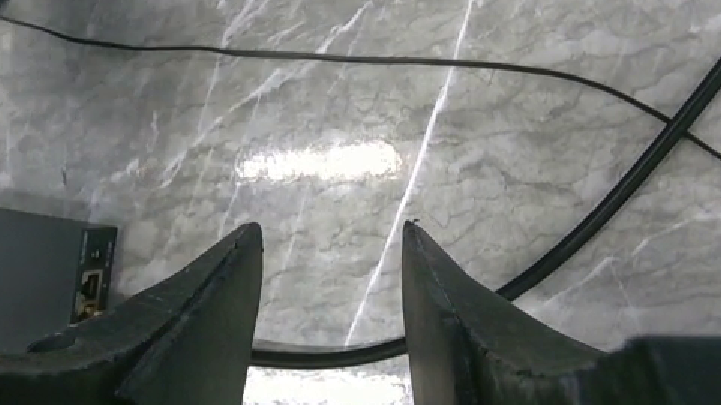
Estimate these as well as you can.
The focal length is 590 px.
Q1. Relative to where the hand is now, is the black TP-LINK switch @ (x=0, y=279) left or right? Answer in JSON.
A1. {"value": "left"}

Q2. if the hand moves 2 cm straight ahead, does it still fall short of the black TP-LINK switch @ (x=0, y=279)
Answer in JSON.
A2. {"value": true}

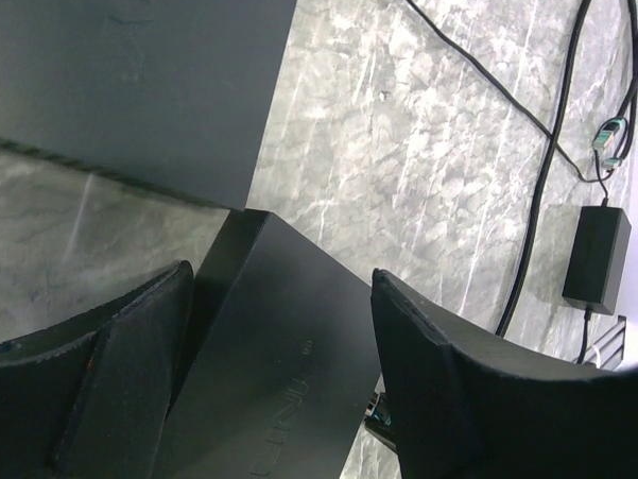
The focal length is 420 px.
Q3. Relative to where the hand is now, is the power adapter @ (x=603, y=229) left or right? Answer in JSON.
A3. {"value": "right"}

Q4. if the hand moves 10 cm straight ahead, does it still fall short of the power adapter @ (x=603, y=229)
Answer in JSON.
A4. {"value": true}

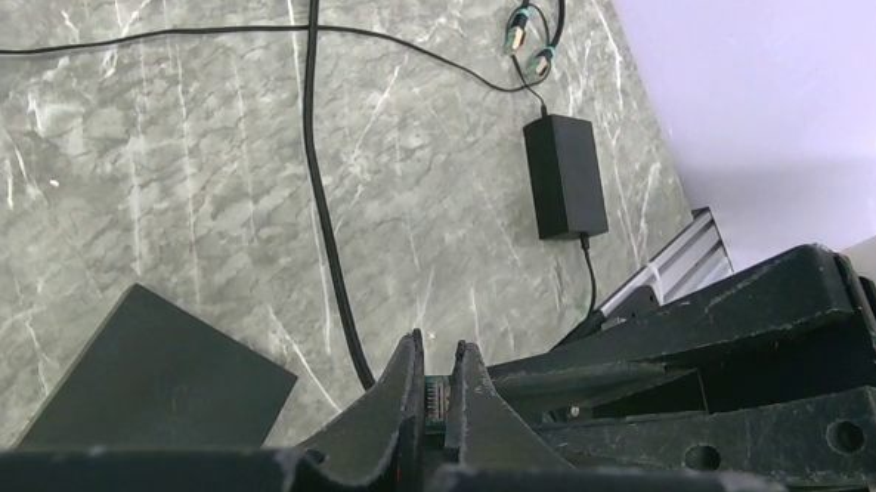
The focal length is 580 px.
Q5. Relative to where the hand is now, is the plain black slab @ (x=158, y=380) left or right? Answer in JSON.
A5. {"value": "left"}

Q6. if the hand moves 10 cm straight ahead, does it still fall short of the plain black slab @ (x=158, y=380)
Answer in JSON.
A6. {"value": false}

